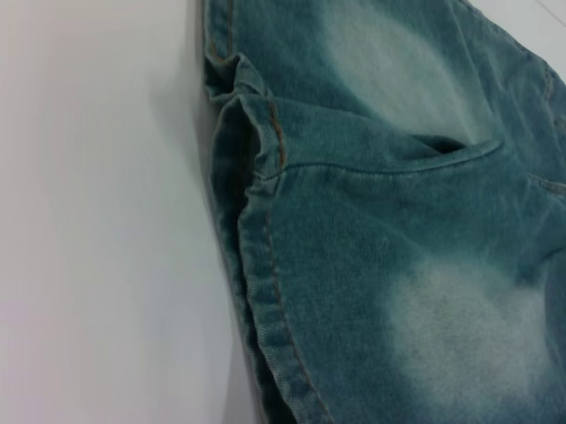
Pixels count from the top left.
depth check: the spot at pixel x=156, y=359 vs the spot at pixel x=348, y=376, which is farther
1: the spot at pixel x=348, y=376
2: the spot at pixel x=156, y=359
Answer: 1
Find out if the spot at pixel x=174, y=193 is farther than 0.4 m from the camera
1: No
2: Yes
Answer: 1
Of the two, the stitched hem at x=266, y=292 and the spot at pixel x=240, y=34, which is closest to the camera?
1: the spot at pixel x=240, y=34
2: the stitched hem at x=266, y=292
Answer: 2
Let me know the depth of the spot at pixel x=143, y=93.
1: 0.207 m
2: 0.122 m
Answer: 1
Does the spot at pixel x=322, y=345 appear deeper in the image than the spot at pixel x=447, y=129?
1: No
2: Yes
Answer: 1
